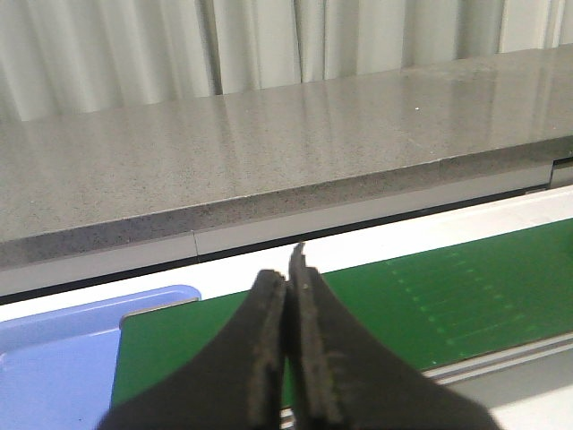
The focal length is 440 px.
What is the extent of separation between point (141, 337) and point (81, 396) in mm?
96

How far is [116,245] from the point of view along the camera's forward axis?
23.55 inches

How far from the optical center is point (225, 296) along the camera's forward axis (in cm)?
46.4

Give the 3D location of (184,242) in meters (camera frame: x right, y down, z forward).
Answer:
(-0.146, 0.067, 0.626)

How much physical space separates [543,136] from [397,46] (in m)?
0.630

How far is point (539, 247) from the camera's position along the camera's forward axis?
46.9cm

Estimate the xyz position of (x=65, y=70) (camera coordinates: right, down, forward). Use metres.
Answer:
(-0.533, -0.301, 1.067)

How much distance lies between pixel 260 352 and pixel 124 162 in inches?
29.80

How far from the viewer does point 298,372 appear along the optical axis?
0.286 feet

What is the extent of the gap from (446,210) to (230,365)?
0.686 metres

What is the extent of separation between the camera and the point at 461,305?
0.414 metres

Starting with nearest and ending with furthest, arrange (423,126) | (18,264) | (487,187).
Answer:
(18,264), (487,187), (423,126)

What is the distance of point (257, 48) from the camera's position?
1.152 meters

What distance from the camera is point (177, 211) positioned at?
23.51 inches

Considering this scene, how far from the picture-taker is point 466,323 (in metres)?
0.396

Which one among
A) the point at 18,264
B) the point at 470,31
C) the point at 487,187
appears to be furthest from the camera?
the point at 470,31

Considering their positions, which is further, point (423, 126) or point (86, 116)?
point (86, 116)

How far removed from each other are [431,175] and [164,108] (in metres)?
0.705

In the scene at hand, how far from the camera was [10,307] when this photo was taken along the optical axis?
581 mm

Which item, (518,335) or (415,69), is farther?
(415,69)

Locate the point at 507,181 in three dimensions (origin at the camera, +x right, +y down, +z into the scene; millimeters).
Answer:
(354, -22, 711)

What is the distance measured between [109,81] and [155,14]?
0.202 meters

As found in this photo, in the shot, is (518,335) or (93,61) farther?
(93,61)
